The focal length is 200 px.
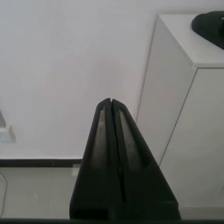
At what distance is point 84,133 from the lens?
81.0cm

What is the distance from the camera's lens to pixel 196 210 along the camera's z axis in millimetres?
845

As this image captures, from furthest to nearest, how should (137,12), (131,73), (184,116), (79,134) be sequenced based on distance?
1. (79,134)
2. (131,73)
3. (137,12)
4. (184,116)

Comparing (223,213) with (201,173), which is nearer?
(201,173)

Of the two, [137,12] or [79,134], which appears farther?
[79,134]

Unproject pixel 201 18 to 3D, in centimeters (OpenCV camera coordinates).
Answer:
(18.0, -19.0, 43.2)

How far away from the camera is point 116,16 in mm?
526

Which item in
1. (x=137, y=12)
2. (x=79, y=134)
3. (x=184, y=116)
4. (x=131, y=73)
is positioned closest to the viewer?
(x=184, y=116)

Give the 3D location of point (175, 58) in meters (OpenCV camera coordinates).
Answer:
(0.123, -0.104, 0.411)

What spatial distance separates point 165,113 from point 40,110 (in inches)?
17.65

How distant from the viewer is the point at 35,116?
0.733 metres

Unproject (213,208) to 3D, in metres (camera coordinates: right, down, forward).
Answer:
(0.408, 0.393, 0.857)

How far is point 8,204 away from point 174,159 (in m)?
0.719

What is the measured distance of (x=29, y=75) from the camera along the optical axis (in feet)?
2.018

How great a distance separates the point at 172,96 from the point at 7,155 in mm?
778

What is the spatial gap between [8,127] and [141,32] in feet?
1.893

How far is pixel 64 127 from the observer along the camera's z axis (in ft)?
2.574

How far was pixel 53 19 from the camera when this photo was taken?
514mm

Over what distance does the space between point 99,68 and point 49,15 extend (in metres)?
0.199

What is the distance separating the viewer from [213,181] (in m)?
0.619

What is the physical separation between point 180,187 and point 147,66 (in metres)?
0.374

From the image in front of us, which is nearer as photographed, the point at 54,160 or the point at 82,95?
the point at 82,95

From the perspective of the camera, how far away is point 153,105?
1.829 ft
